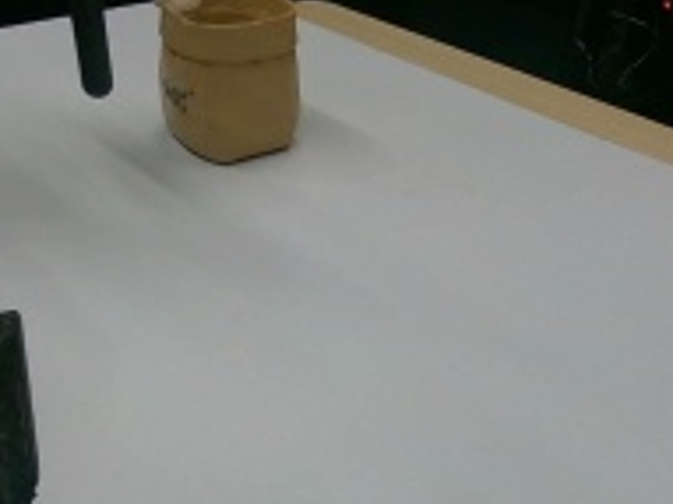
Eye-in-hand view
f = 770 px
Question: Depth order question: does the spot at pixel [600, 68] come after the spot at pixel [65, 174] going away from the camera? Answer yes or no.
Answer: yes

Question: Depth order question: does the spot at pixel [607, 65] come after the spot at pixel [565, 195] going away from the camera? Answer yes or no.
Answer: yes

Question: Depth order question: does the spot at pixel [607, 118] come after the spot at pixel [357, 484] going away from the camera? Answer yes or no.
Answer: yes

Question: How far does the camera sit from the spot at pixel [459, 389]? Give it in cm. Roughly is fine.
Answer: 28

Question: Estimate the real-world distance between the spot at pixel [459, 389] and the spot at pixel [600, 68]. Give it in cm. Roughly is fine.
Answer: 185

